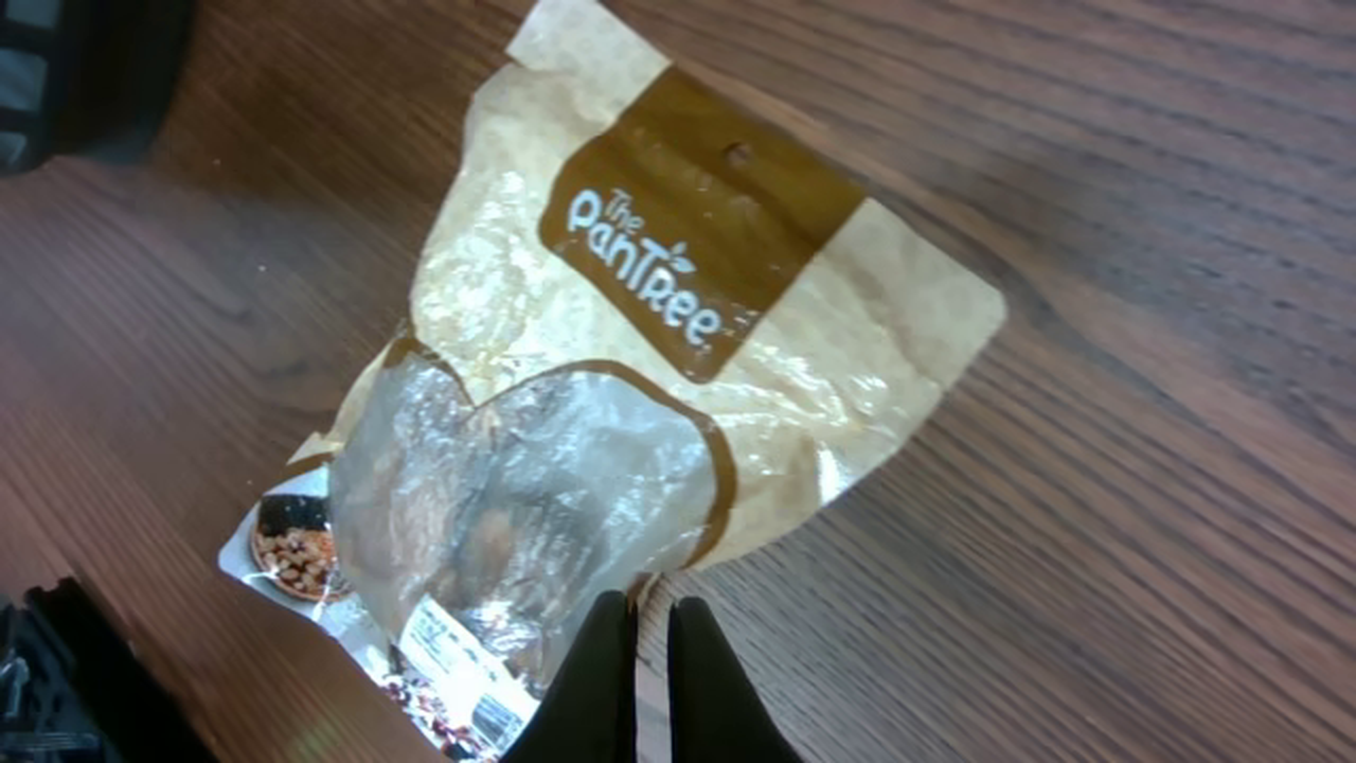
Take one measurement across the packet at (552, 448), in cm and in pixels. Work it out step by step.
Actual size ≈ 21.8 cm
Edges: (377, 681), (788, 138)
Apparent size = √((788 - 377)² + (681 - 138)²) = 681 px
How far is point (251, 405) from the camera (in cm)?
29.0
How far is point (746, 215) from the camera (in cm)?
17.9
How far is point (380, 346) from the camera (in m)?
0.26
